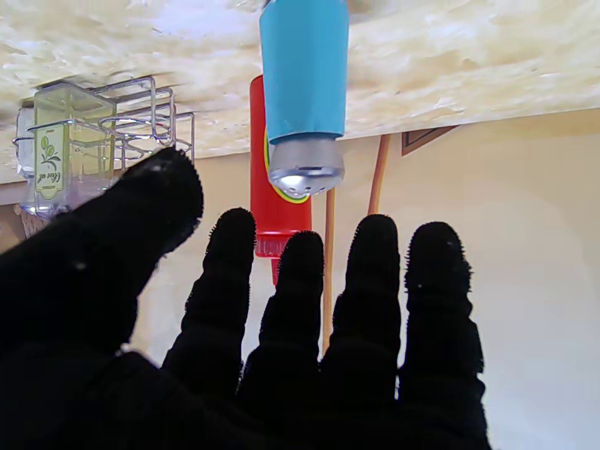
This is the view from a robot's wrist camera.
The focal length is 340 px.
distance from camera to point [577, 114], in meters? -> 0.362 m
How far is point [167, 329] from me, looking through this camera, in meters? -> 0.530 m
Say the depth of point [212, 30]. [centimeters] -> 18.6 cm
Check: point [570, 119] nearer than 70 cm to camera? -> Yes
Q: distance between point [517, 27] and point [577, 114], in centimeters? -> 21.6 cm
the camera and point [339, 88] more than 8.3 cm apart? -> Yes
